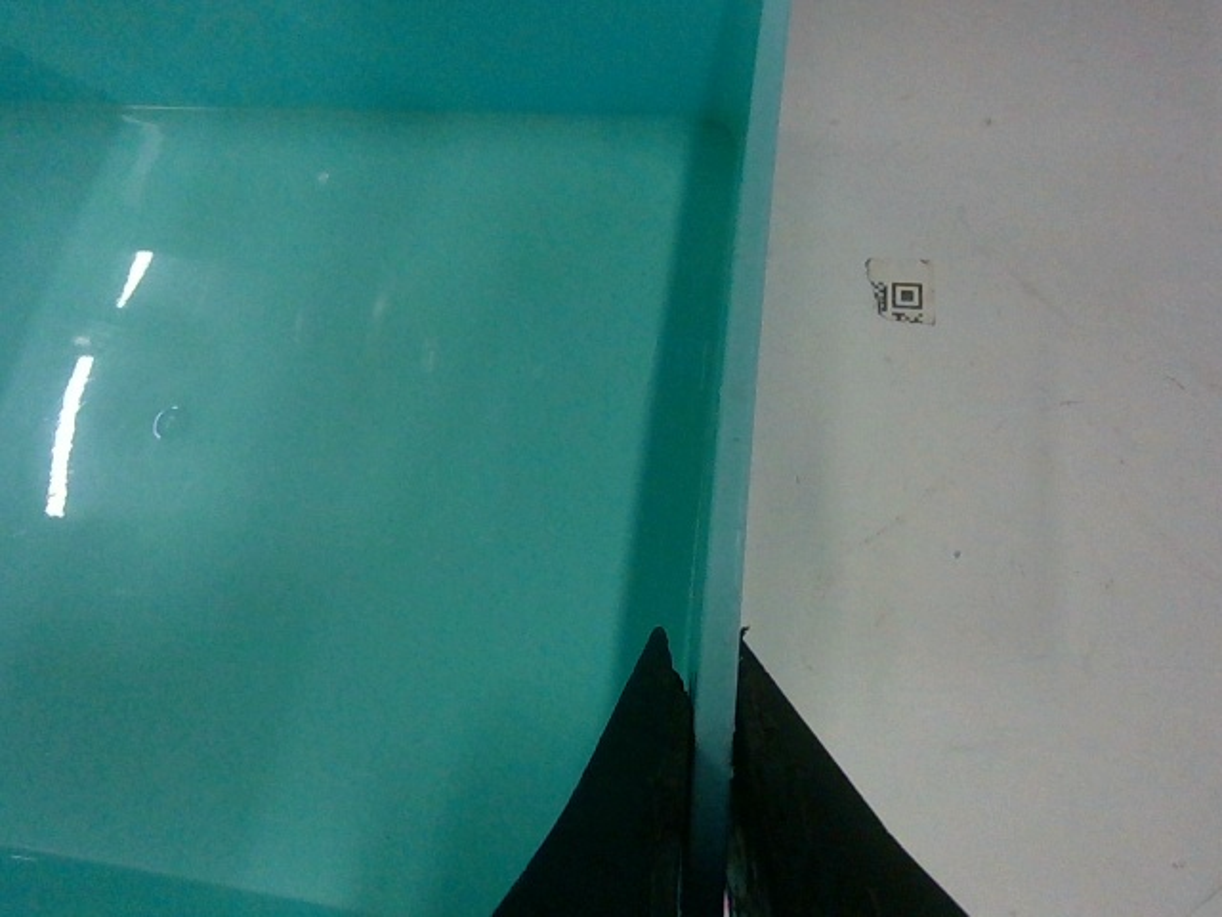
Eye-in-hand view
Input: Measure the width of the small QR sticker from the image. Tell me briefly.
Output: It's about 0.6 in across.
